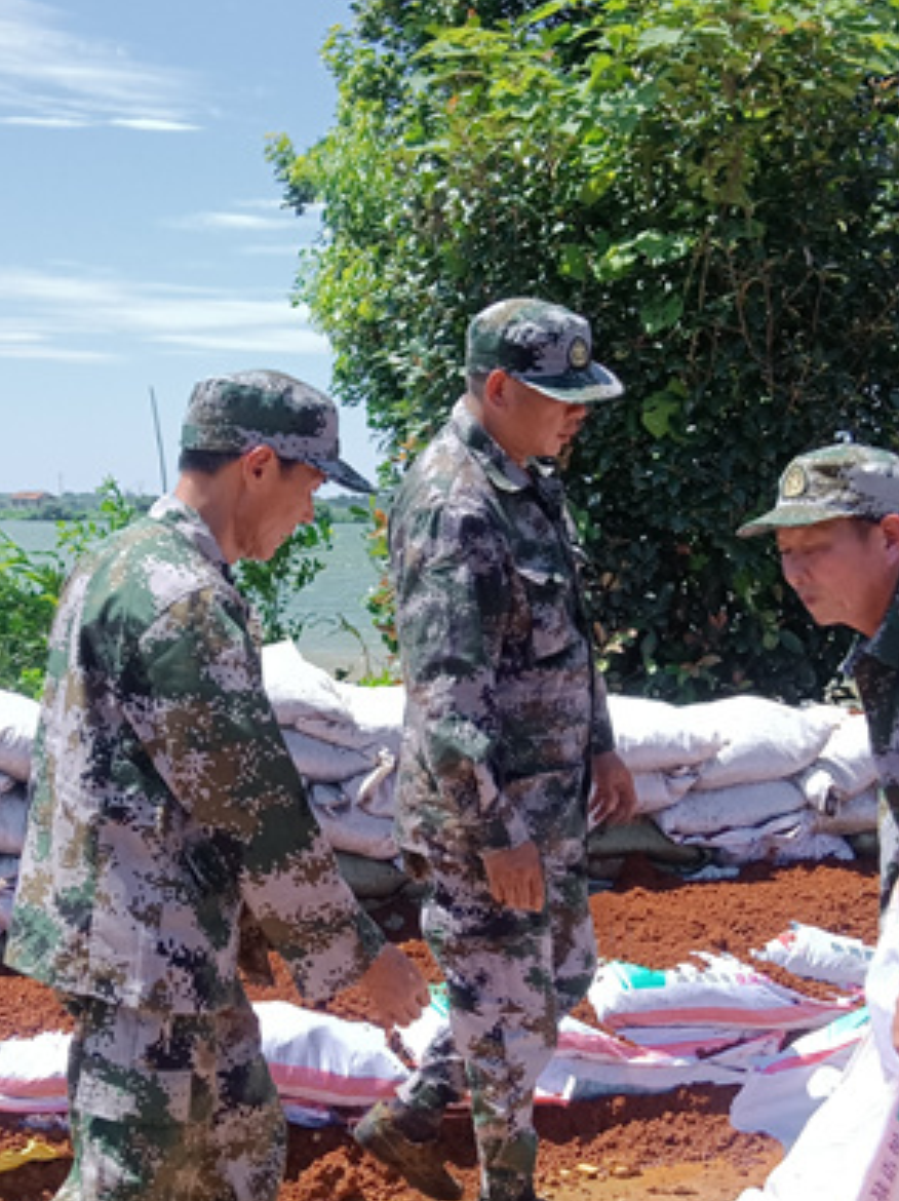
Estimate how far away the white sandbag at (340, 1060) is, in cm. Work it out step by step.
Edges: (263, 1055), (406, 1065)
Physical span ≈ 30.7 cm
Span in pixels = √((406 − 263)² + (1065 − 1055)²) = 143 px
Focal length ≈ 1580 px
Distance = focal length × physical span ÷ span in pixels = 1580 × 30.7 ÷ 143 = 339.2 cm
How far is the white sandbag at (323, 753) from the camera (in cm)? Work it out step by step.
Edges: (282, 734), (376, 764)
Physical span ≈ 26.7 cm
Span in pixels = √((376 − 282)² + (764 − 734)²) = 99 px
Distance = focal length × physical span ÷ span in pixels = 1580 × 26.7 ÷ 99 = 426.1 cm
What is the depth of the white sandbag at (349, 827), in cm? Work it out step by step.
Edges: (311, 787), (398, 857)
Physical span ≈ 30.1 cm
Span in pixels = √((398 − 311)² + (857 − 787)²) = 112 px
Distance = focal length × physical span ÷ span in pixels = 1580 × 30.1 ÷ 112 = 424.6 cm
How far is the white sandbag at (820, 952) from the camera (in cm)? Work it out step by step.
Edges: (754, 950), (864, 984)
Physical span ≈ 28.7 cm
Span in pixels = √((864 − 754)² + (984 − 950)²) = 115 px
Distance = focal length × physical span ÷ span in pixels = 1580 × 28.7 ÷ 115 = 394.3 cm
